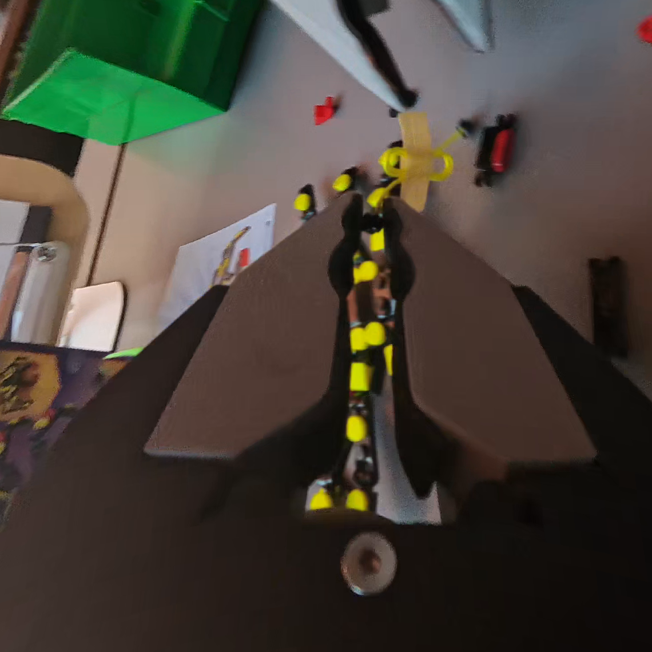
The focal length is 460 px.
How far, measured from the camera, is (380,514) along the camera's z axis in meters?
0.18

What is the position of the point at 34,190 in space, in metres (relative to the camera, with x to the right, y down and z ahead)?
(-0.208, -0.103, 0.345)

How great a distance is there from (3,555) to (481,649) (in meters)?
0.06

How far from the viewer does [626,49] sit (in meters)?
0.13

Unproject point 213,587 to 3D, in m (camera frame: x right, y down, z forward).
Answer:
(-0.011, 0.026, 0.055)

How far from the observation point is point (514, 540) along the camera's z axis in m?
0.06

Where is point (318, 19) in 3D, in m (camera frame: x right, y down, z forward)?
(-0.002, -0.104, 0.140)

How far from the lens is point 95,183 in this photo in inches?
21.66

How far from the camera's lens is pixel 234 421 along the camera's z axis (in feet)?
0.24

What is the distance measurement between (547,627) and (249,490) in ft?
0.12

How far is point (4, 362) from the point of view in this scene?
26.0 cm

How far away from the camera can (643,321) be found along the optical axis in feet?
0.39

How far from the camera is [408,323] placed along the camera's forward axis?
86mm

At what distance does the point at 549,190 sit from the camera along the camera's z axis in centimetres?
14.2
